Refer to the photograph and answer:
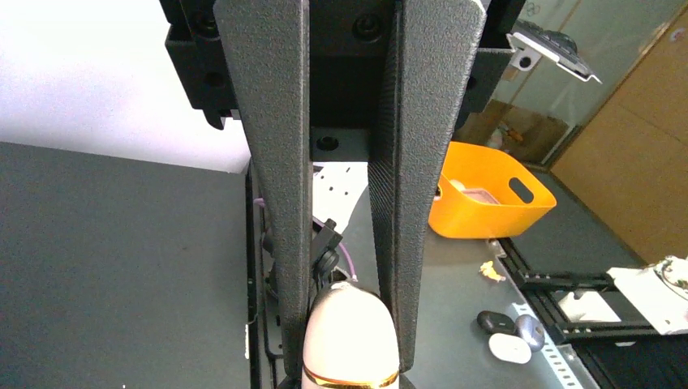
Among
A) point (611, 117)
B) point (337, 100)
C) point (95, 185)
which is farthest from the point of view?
point (611, 117)

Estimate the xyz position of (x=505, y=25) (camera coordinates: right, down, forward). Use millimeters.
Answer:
(47, -51, 104)

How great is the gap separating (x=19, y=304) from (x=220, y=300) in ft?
0.669

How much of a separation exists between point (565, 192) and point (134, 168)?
380.5 cm

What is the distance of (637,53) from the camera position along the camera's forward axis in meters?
2.901

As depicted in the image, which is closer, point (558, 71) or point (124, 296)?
point (124, 296)

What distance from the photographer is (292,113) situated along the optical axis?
0.258 feet

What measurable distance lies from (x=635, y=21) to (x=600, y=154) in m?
1.087

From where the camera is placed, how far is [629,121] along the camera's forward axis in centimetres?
298.7

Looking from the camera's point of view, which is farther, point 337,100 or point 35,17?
point 35,17

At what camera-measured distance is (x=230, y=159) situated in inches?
27.79

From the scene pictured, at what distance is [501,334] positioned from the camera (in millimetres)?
555

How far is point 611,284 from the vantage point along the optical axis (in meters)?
0.787

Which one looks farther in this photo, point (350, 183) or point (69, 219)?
point (69, 219)

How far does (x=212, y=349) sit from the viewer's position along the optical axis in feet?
1.341

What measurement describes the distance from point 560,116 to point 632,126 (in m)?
0.550

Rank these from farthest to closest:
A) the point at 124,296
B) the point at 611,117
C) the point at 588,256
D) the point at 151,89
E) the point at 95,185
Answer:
the point at 611,117 > the point at 588,256 > the point at 151,89 > the point at 95,185 > the point at 124,296

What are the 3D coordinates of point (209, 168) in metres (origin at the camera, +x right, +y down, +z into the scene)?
(-0.276, -0.059, 0.708)

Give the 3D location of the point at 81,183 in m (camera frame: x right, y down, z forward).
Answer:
(-0.395, -0.020, 0.519)

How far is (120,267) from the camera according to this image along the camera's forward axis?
1.455 feet

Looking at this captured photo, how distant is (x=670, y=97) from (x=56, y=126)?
375.4 centimetres

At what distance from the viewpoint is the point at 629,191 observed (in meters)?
2.920

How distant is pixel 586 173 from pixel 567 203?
0.339m
